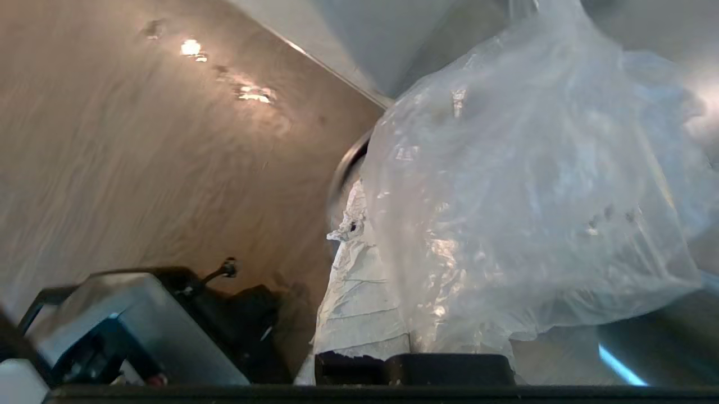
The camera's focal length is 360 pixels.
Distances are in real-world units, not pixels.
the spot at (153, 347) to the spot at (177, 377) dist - 5.9 cm.
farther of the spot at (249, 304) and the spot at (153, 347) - The spot at (249, 304).
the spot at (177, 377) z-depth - 53.8 cm.
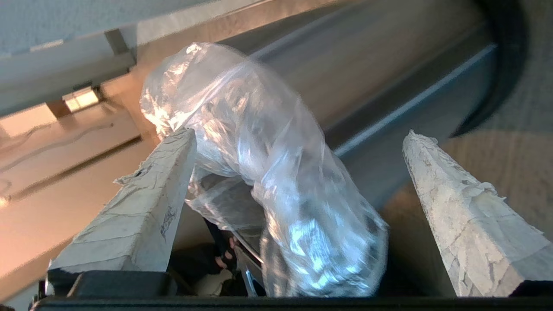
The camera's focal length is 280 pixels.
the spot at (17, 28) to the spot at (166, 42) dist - 88.6 cm.
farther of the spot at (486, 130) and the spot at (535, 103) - The spot at (486, 130).
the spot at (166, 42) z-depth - 109.8 cm.
